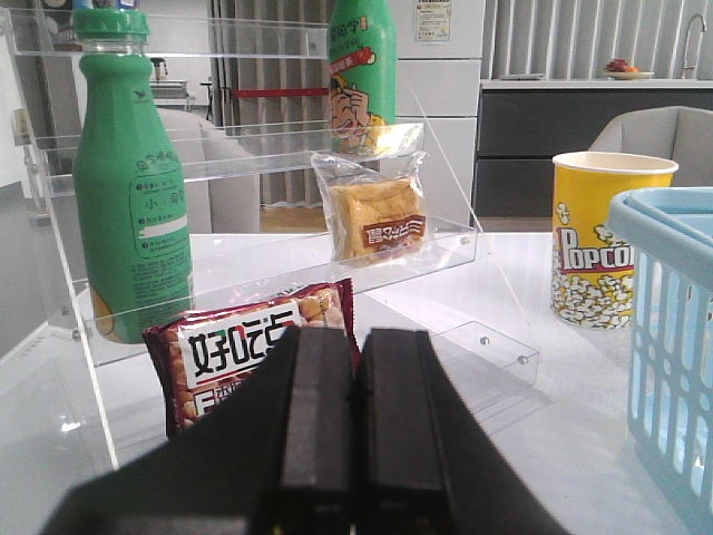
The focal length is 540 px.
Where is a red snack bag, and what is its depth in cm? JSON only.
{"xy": [204, 353], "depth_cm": 33.0}
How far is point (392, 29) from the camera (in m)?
0.51
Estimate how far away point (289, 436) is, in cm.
7.8
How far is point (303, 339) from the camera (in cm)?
10.7
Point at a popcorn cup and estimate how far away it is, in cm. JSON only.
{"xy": [593, 262], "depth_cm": 57.7}
